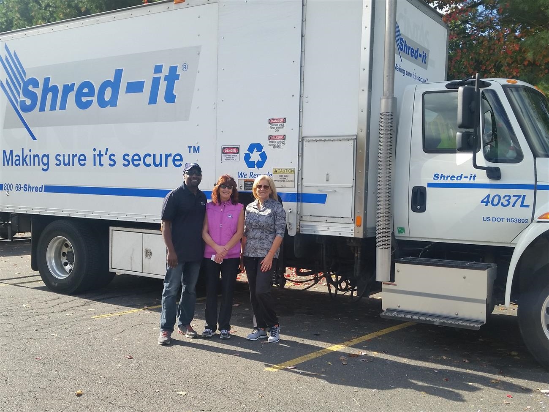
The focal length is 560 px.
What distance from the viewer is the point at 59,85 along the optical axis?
8.40 m

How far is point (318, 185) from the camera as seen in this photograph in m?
6.16

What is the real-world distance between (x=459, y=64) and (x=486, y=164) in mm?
6526

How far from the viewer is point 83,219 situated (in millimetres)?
8375

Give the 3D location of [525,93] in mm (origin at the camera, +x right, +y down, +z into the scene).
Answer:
(2586, -1162, 5746)

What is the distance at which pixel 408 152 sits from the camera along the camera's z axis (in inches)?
237

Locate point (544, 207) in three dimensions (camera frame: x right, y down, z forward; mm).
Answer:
(2538, 12, 5250)

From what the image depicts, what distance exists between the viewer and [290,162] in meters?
6.35

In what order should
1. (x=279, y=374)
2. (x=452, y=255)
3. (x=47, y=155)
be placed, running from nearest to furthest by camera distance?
1. (x=279, y=374)
2. (x=452, y=255)
3. (x=47, y=155)

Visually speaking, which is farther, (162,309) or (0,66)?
(0,66)

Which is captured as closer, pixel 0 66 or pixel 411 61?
pixel 411 61

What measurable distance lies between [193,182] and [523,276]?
3.52 m

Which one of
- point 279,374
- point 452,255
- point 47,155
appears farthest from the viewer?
point 47,155

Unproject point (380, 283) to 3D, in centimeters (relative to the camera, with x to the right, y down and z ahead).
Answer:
(125, 91, 658)

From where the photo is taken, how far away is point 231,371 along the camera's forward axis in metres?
5.15

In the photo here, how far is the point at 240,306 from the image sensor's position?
7.91 metres

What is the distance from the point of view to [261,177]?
233 inches

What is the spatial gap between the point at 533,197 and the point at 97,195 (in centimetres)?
565

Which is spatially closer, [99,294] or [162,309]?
[162,309]

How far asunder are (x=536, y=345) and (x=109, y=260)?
571 centimetres

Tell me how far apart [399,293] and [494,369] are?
1.12 metres

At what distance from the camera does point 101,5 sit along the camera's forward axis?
15.4m

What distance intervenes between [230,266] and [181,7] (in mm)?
3445
